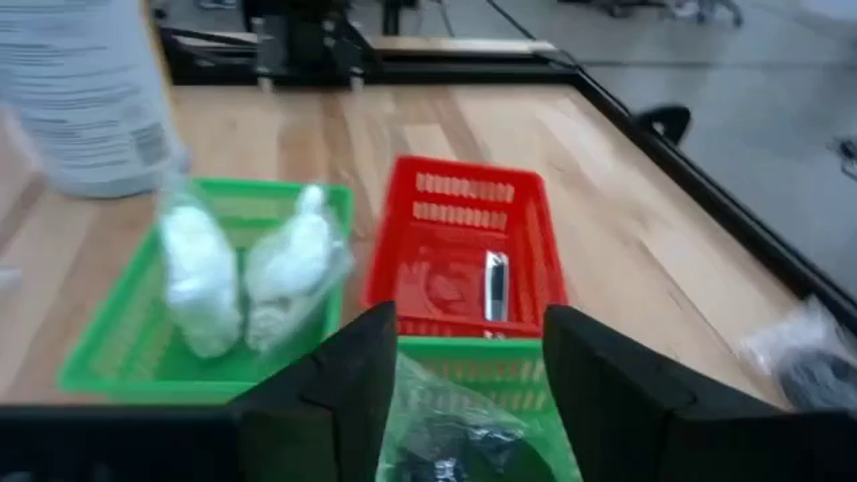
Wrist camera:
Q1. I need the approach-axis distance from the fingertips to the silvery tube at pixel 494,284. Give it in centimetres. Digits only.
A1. 18.6

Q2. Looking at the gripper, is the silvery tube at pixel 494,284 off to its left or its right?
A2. right

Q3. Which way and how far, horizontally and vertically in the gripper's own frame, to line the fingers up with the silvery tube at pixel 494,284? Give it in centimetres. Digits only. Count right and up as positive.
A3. (3.7, -8.2)

